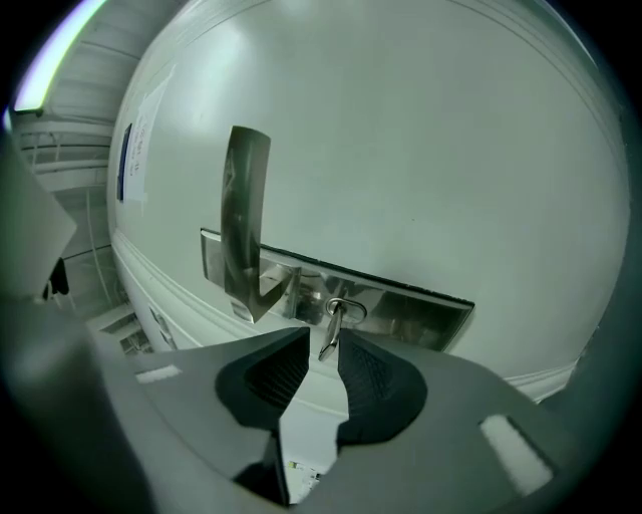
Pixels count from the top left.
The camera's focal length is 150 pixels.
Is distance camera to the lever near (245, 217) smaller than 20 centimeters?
Yes.
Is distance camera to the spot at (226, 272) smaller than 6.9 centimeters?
No.
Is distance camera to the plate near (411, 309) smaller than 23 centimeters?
Yes.
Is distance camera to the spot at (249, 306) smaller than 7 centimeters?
No.
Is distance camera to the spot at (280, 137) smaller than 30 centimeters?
Yes.
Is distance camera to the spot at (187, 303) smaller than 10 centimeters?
No.
